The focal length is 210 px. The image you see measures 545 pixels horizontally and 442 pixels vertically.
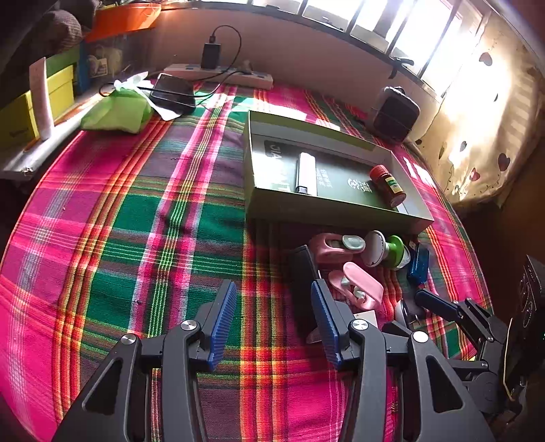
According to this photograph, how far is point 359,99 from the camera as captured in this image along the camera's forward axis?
517 millimetres

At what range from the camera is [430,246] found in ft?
0.798

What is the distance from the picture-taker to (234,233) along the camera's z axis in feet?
0.549

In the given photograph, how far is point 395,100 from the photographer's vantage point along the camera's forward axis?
34.8 centimetres

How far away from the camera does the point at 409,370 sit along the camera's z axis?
5.2cm

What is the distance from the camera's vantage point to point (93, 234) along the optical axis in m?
0.127

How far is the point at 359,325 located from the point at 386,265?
136mm

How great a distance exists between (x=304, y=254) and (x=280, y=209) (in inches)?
1.83

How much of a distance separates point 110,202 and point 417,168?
1.932 feet

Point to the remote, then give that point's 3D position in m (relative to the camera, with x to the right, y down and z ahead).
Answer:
[301,279], at (0.020, 0.032, 0.136)

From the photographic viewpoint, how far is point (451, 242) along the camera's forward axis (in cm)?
27.5

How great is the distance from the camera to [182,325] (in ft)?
0.244

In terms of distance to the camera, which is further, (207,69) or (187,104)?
(207,69)

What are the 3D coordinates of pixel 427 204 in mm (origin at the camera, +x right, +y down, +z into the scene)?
(295, -49, 316)

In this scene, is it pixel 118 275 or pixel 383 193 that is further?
pixel 383 193

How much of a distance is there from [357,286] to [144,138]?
10.93 inches

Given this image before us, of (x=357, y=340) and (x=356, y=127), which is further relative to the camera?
(x=356, y=127)

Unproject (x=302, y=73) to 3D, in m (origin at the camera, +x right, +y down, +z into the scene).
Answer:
(0.085, -0.445, 0.467)
